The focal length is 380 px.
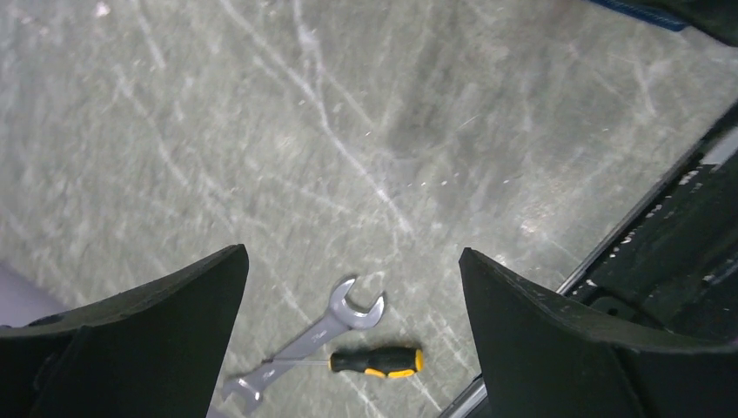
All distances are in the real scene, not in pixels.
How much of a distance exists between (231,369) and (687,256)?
1.352 feet

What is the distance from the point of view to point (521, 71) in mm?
250

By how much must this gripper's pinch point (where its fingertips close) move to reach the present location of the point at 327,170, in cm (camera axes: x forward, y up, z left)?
(15.4, 5.1, 2.6)

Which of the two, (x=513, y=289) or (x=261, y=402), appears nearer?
(x=513, y=289)

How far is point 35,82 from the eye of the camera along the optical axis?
1.144 ft

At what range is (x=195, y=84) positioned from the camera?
310 mm

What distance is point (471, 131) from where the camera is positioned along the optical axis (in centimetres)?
26.9

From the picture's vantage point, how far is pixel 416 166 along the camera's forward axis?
285 millimetres

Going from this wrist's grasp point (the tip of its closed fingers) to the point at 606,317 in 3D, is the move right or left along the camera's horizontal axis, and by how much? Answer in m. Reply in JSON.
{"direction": "right", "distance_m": 0.059}

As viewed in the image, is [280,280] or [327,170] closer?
[327,170]

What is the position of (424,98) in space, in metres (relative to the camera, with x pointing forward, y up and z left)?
(0.270, 0.081, -0.040)

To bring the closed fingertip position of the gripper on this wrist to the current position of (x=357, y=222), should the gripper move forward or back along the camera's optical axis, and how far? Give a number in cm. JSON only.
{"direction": "forward", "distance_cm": 16.2}

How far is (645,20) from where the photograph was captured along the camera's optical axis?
226 millimetres

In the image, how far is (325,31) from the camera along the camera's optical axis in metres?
0.273

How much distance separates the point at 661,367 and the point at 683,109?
260 mm

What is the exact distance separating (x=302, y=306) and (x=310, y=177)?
123 mm

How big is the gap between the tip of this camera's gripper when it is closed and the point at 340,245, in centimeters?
17.3

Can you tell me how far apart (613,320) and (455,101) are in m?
0.210

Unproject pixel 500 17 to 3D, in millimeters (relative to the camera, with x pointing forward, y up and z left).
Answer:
(244, 126, -87)

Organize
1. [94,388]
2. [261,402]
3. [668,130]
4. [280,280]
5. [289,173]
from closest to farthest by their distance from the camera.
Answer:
1. [94,388]
2. [668,130]
3. [289,173]
4. [280,280]
5. [261,402]

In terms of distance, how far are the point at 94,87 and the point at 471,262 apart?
37.1 centimetres

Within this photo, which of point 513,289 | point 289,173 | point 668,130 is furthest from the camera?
point 289,173

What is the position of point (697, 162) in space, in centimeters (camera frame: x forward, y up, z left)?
(24.0, 3.2, -21.3)

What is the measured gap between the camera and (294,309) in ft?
1.155

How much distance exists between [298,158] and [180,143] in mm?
113

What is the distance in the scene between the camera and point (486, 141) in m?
0.268
